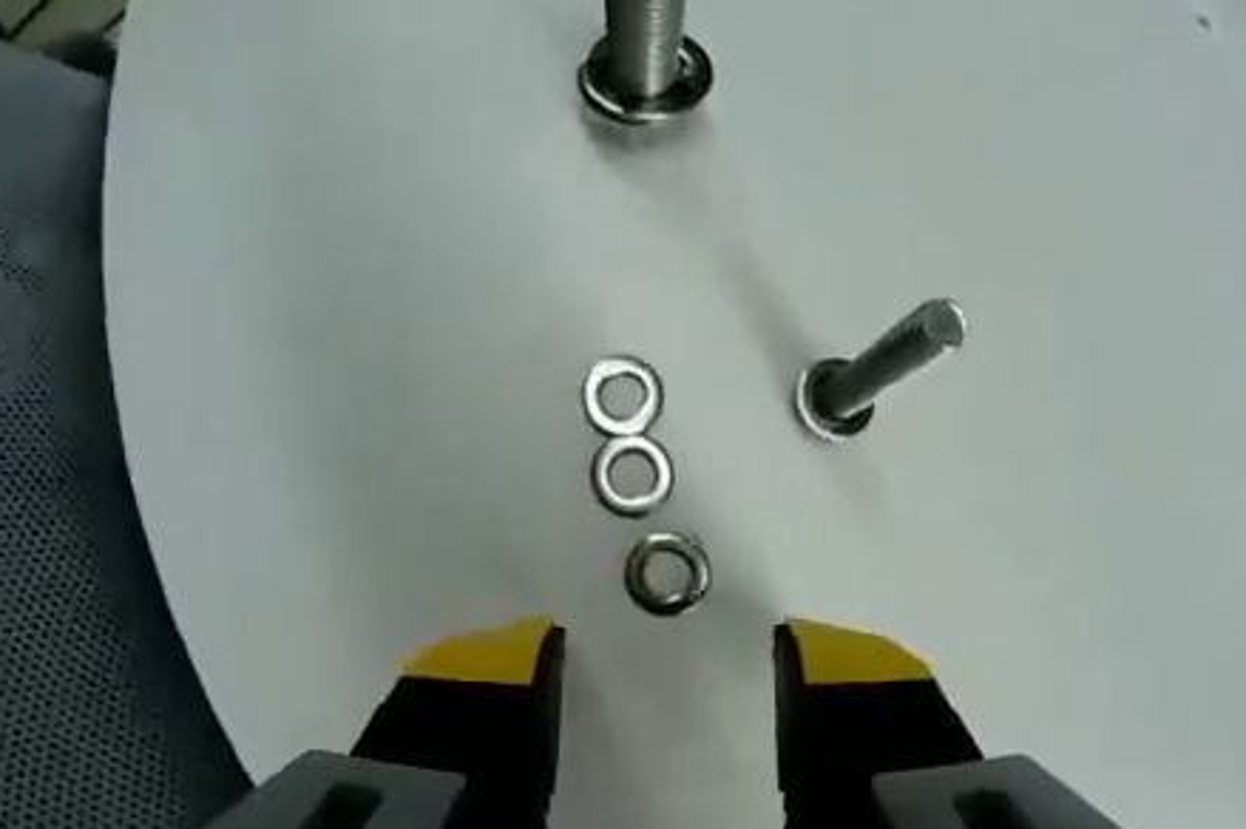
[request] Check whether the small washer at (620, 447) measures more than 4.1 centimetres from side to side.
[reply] No.
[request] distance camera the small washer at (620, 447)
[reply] It's 14.0 centimetres away.
